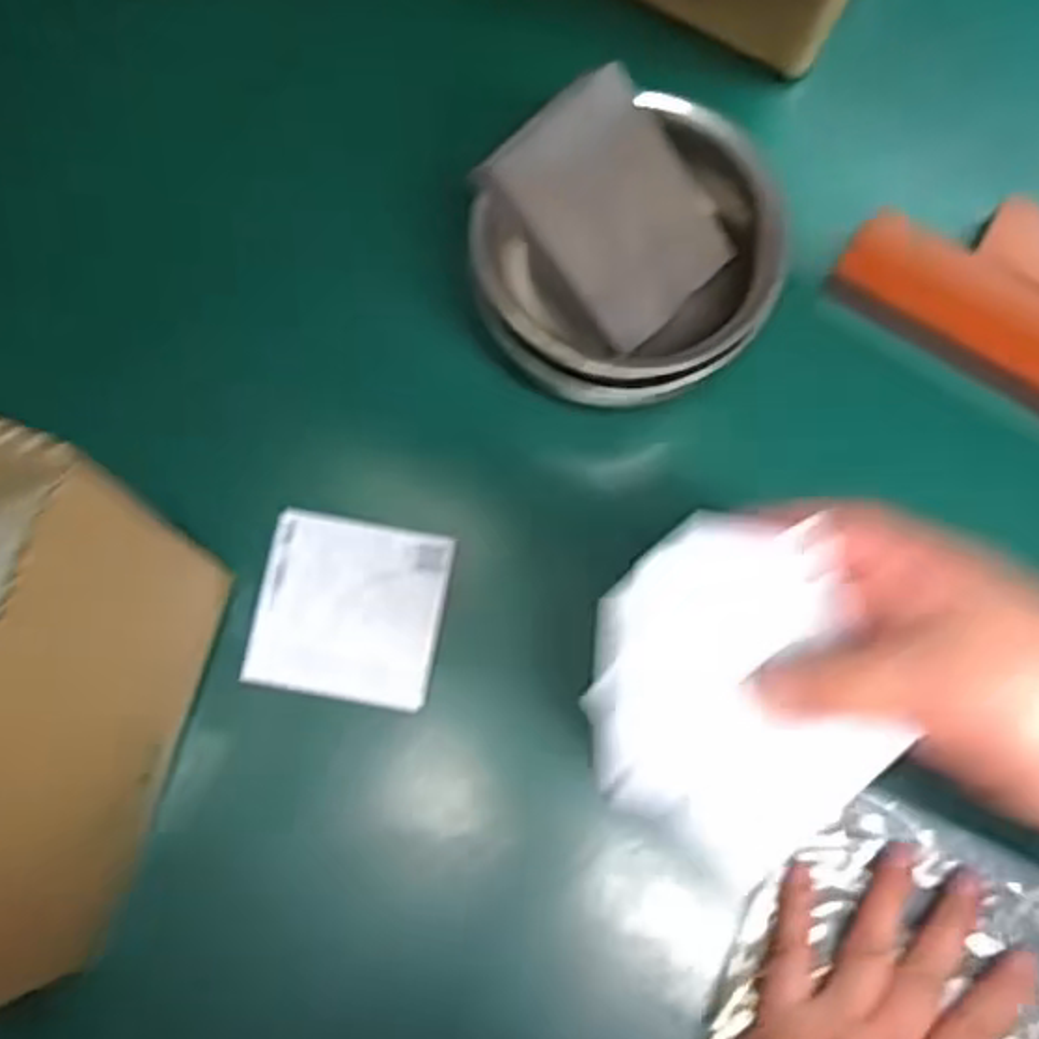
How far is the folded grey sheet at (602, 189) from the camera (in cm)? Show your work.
Edge pixels: (537, 112), (690, 297)
True size: about 10.0 cm
Apparent size = sqrt((690 - 537)^2 + (297 - 112)^2) = 240 px
Focal length: about 1070 px
Depth = focal length * true size / apparent size = 1070 * 10.0 / 240 = 44.6 cm
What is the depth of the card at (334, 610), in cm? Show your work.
Edge pixels: (257, 596), (439, 630)
True size: about 8.3 cm
Apparent size = sqrt((439 - 257)^2 + (630 - 596)^2) = 185 px
Depth = focal length * true size / apparent size = 1070 * 8.3 / 185 = 48.0 cm
